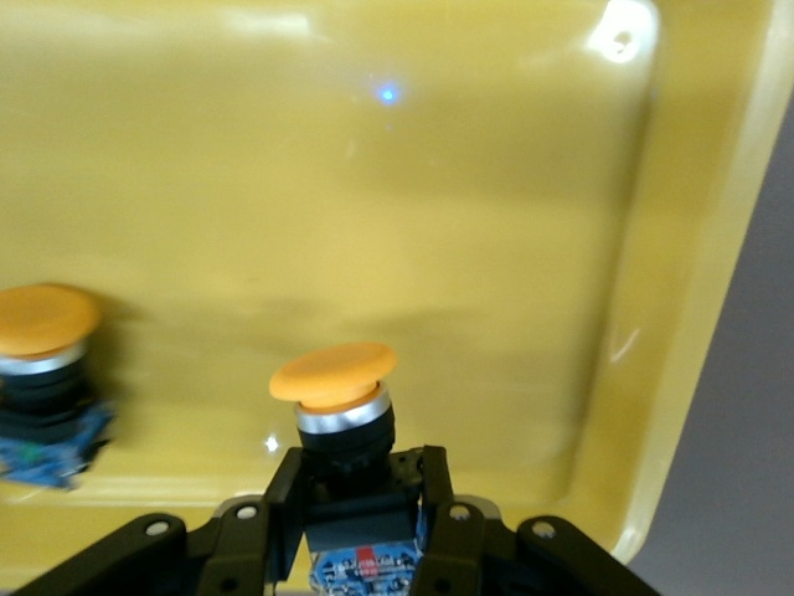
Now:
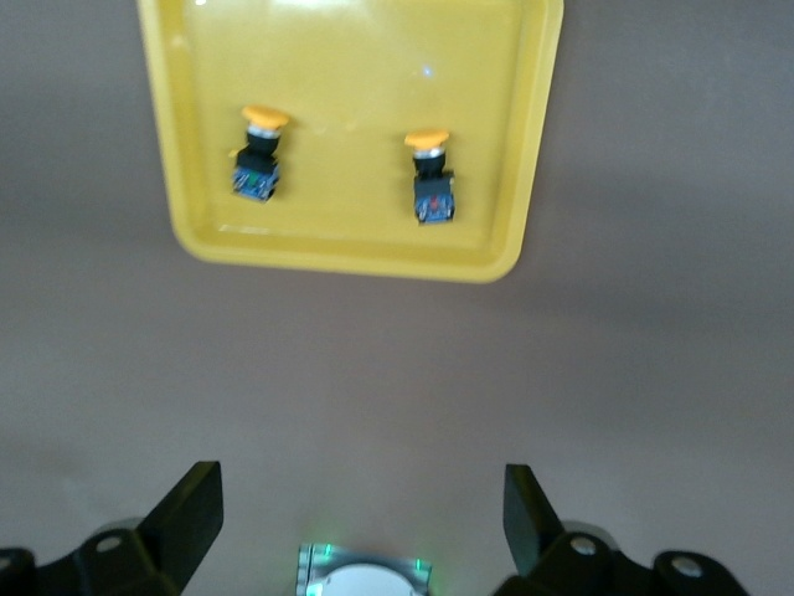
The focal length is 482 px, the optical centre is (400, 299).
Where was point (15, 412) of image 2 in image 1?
out of view
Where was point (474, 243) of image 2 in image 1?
[534, 496]
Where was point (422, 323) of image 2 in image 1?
out of view
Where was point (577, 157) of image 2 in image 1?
[763, 338]
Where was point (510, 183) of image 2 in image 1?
[621, 409]
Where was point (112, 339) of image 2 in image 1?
out of view
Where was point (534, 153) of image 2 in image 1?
[689, 363]
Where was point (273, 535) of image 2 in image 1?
out of view
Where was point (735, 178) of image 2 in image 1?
out of view
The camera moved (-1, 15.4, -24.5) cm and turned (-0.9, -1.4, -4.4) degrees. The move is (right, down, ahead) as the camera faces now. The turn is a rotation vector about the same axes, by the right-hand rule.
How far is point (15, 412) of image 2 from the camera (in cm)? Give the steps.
In image 1: out of view, so can't triangulate
Estimated depth ~ 61.5 cm
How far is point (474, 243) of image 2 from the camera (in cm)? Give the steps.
In image 1: (534, 496)
Lens distortion: small
With the camera's turn undone = (534, 496) rotated by (0.9, 1.4, 4.4) degrees = (531, 499)
Shift in y = 499 - 243 = 256 px
Pixels from centre = 499 - 299 = 200 px
Depth = (focal length * move down - pixels from centre * move ahead) / shift = (482 * 15.4 - 200 * (-24.5)) / 256 = (7422.8 - (-4900)) / 256 = 12322.8 / 256 = 48.1 cm
